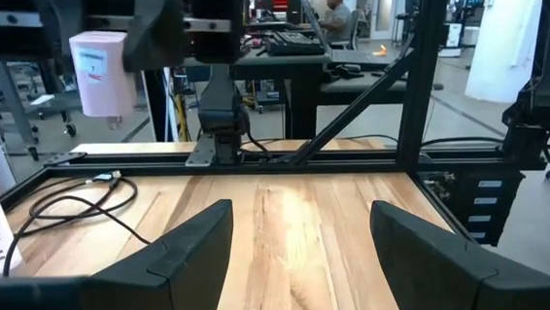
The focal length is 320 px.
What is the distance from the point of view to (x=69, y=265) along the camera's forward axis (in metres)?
0.41

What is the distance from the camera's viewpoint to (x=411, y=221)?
87 mm

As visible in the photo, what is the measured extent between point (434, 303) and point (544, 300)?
29mm

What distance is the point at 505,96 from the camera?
3600mm

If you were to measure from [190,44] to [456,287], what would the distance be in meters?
0.26

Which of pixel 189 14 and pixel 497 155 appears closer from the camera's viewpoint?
pixel 189 14

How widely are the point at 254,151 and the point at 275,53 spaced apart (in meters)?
0.36

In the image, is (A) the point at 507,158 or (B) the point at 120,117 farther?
(A) the point at 507,158

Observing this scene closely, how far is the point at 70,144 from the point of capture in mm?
2953

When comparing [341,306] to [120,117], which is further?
[341,306]

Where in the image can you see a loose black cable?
[76, 204]

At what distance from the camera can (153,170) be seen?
63.6 cm

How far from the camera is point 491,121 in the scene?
3198 mm

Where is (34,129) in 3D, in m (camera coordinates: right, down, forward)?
(-2.486, -0.261, 3.215)

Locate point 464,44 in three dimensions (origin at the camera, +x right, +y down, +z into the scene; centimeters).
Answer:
(289.0, -168.5, 477.1)

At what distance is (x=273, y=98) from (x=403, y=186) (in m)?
3.35

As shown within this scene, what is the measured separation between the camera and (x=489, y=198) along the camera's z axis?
0.65m

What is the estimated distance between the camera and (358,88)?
911 millimetres
